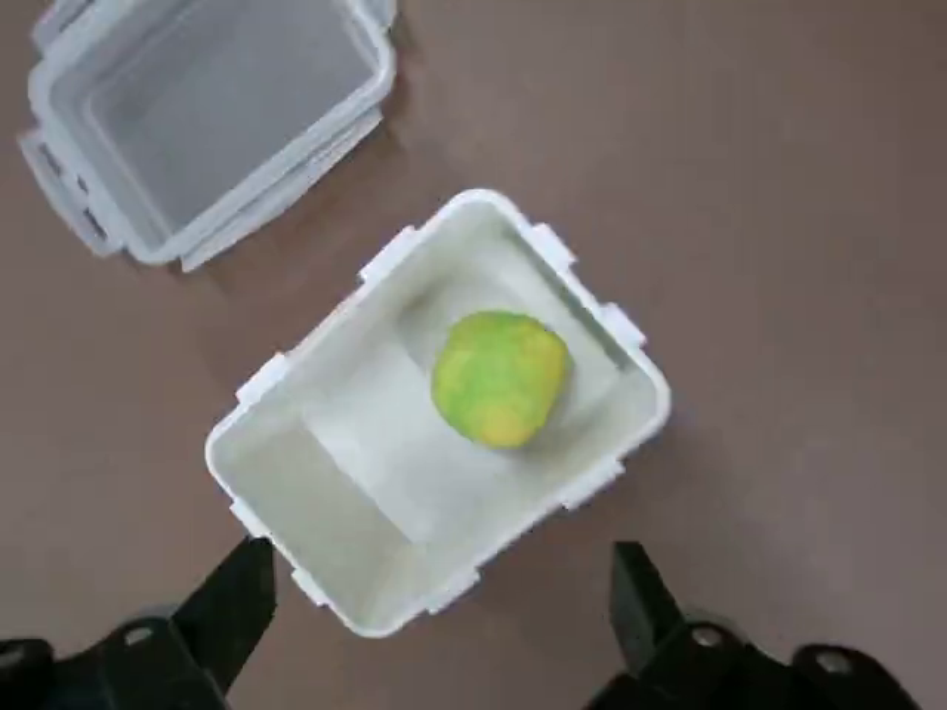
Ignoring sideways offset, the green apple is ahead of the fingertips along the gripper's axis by 18.1 cm.
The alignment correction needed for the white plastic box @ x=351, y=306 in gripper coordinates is 5.8 cm to the left and 6.1 cm up.
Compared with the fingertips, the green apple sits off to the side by 1.9 cm to the right.
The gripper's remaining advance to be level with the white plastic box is 14.4 cm.
